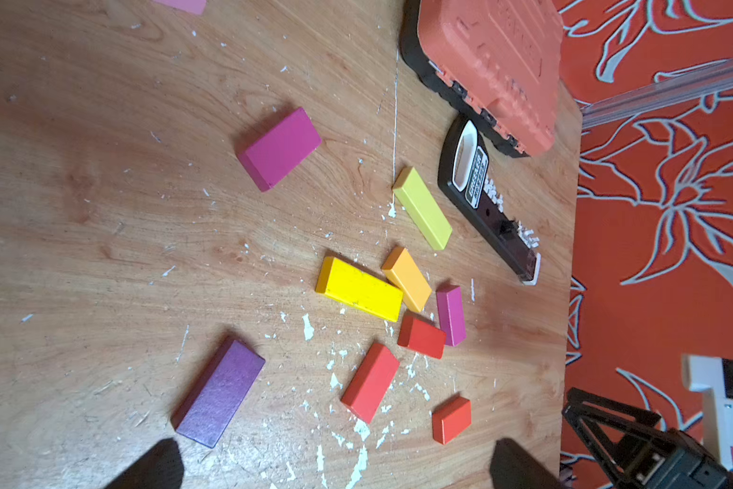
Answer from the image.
Would you mind estimating how wide the long yellow block at (349, 286) is? A rough figure will do.
=> 1 inch.
Is the purple block at (204, 414) more than 0.6 inches in width? Reply YES or NO.
=> YES.
Estimate the camera's range to the orange block at (454, 416). A rough figure will do.
=> 14 inches.
